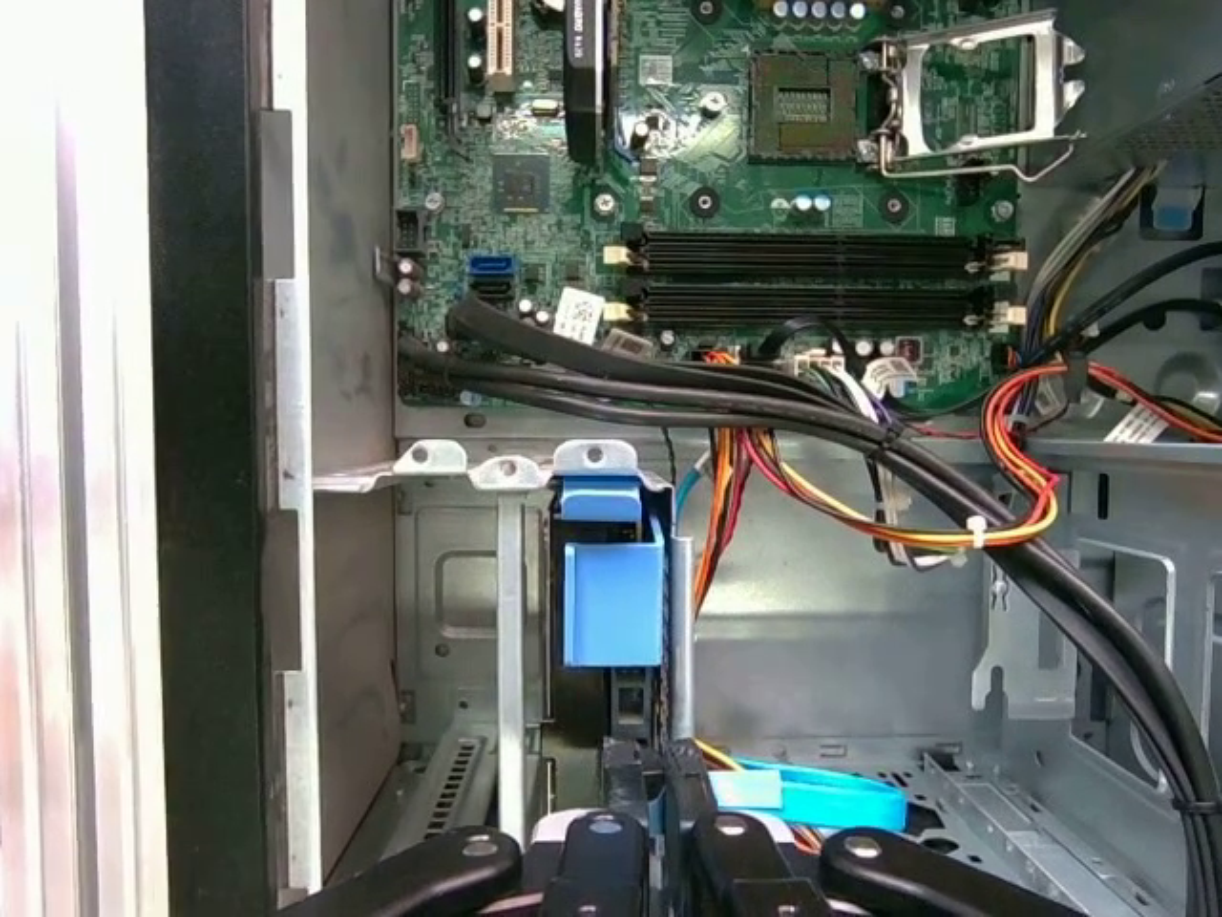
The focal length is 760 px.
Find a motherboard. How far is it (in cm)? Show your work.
Pixel: (646, 176)
Edges: (398, 191), (1016, 205)
Apparent size = sqrt((1016 - 398)**2 + (205 - 191)**2) = 618 px
Actual size ~ 24.2 cm
Distance = focal length * actual size / apparent size = 760 * 24.2 / 618 = 29.8 cm
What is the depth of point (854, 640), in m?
0.323
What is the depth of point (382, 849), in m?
0.229
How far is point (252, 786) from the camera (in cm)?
14.2
